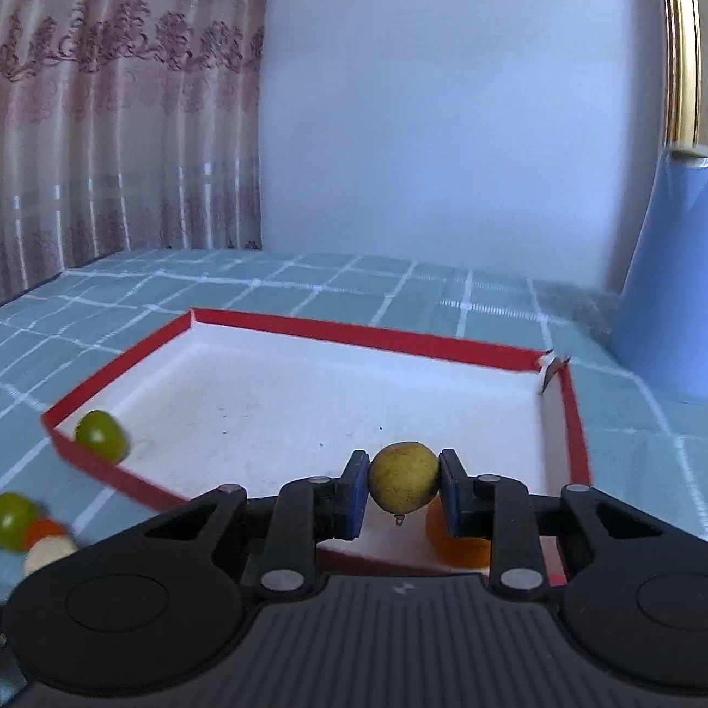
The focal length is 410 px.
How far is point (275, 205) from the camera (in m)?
1.27
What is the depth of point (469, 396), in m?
0.29
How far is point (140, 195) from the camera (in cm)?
89.8
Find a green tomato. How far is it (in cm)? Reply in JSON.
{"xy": [101, 433], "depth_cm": 19.2}
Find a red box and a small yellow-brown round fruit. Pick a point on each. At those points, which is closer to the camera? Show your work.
Red box: at (353, 330), depth ≈ 31.8 cm
Small yellow-brown round fruit: at (403, 482), depth ≈ 11.7 cm
Comparison: 11.7 < 31.8
Answer: small yellow-brown round fruit
